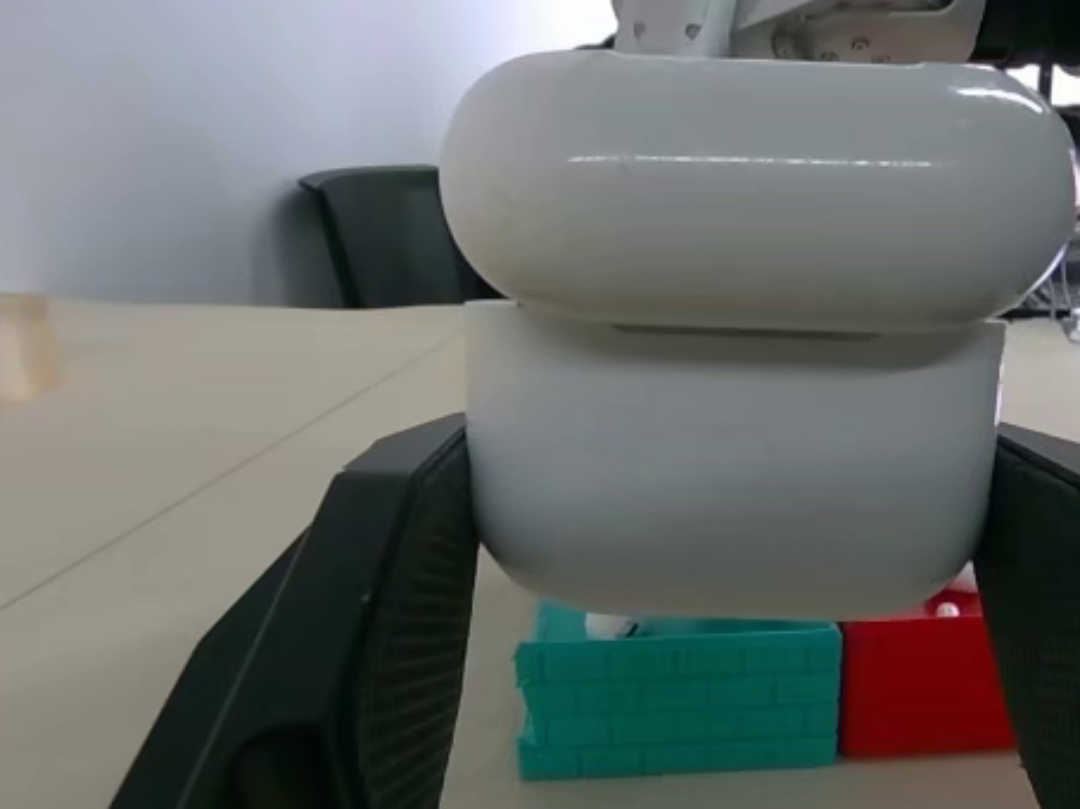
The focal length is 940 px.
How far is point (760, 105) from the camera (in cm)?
7.7
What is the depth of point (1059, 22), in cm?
28.7
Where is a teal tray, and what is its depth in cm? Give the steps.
Location: (691, 693)
Endpoints: (523, 691), (839, 691)
Size in pixels = 839 - 523 = 316 px
Physical size ~ 7.2 cm
Distance from the camera = focal length * physical size / size in pixels = 940 * 7.2 / 316 = 21.4 cm
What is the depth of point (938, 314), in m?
0.080
